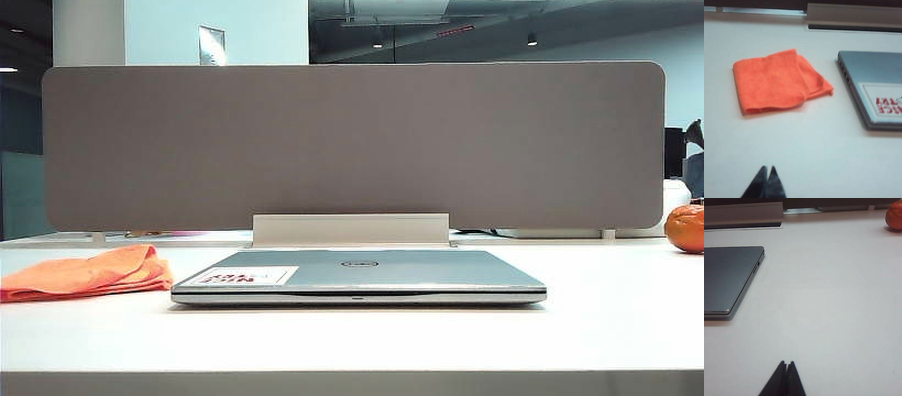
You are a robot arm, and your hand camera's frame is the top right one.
(1) How far back from the lens is the rag @ <775, 80>?
Solution: Around 36 centimetres.
(2) For alignment with the laptop @ <885, 71>, is a left correction of the hand required?
Solution: no
(3) How far is the white-and-red sticker @ <889, 100> from the end of the gripper fingers?
Solution: Approximately 28 centimetres.
(4) How far does the TCP still need to travel forward to reach the level of the laptop @ <885, 71>?
Solution: 30 centimetres.
